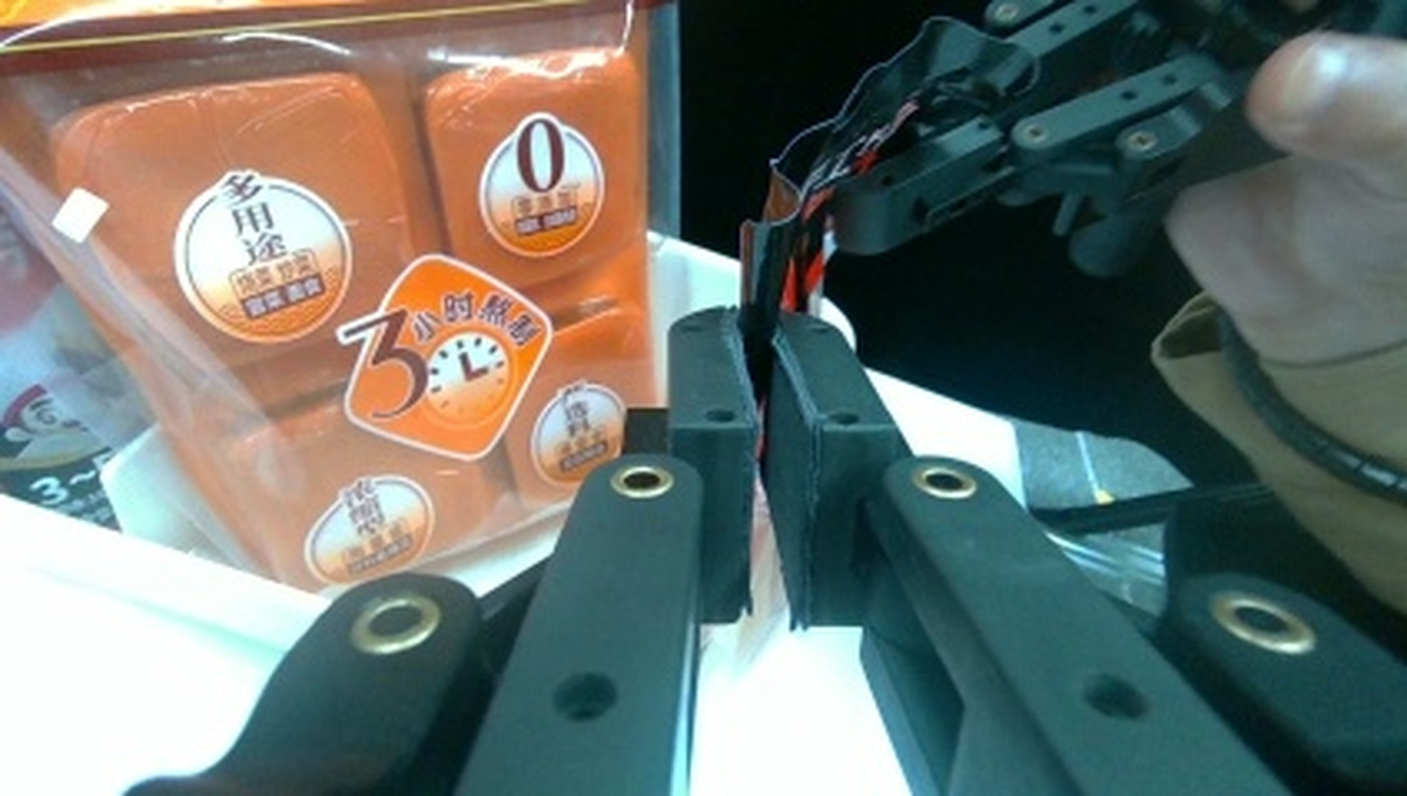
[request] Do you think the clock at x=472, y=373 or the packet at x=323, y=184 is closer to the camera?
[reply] the packet
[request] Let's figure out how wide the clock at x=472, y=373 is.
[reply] 1 inch
